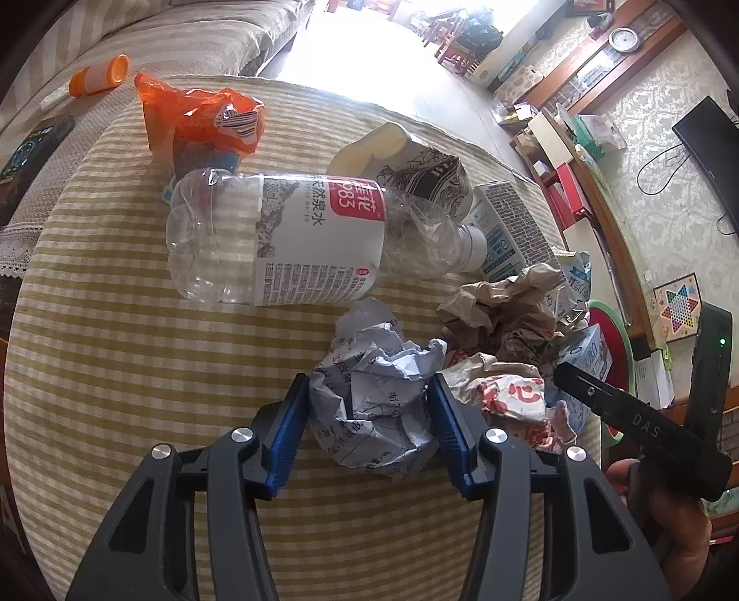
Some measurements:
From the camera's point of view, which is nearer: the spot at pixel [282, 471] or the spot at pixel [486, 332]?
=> The spot at pixel [282, 471] is closest.
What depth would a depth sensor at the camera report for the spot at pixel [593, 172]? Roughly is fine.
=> It's roughly 101 centimeters from the lens.
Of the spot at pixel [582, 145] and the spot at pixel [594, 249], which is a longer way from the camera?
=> The spot at pixel [582, 145] is further away.
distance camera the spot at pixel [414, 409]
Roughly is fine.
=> It's roughly 11 centimeters from the lens.
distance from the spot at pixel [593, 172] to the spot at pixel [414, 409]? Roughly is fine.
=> They're about 165 centimeters apart.
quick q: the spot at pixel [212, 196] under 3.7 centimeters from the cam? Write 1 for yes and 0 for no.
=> 0
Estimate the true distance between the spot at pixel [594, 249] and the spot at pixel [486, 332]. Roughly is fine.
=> About 135 centimeters, straight-line.
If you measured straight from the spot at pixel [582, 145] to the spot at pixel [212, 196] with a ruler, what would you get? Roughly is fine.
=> 204 centimeters
